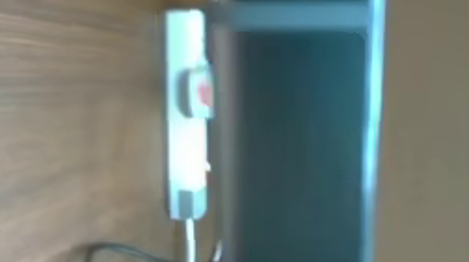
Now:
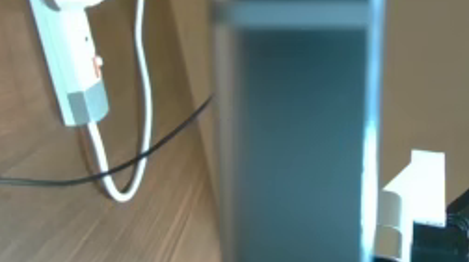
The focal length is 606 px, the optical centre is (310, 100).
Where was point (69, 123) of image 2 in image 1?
[174, 216]
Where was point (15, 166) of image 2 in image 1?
[133, 246]
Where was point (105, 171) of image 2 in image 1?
out of view
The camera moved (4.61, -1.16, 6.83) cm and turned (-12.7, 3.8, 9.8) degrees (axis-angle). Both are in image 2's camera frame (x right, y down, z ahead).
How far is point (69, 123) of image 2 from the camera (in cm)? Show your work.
In image 1: (174, 216)
Lens distortion: small
Corrected for the turn = (174, 216) rotated by (12.7, -3.8, -9.8) degrees = (145, 106)
Parallax in x = 145 - 69 = 76 px
Pixels from centre = 145 - 310 = -165 px
Depth = (focal length × move right - pixels from centre × move ahead) / parallax = (606 × 4.61 - (-165) × 6.83) / 76 = (2793.66 - (-1126.95)) / 76 = 3920.61 / 76 = 51.6 cm
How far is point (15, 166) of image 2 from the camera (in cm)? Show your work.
In image 1: (133, 246)
Lens distortion: small
Corrected for the turn = (133, 246) rotated by (12.7, -3.8, -9.8) degrees = (111, 142)
Parallax in x = 111 - 15 = 96 px
Pixels from centre = 111 - 310 = -199 px
Depth = (focal length × move right - pixels from centre × move ahead) / parallax = (606 × 4.61 - (-199) × 6.83) / 96 = (2793.66 - (-1359.17)) / 96 = 4152.83 / 96 = 43.3 cm
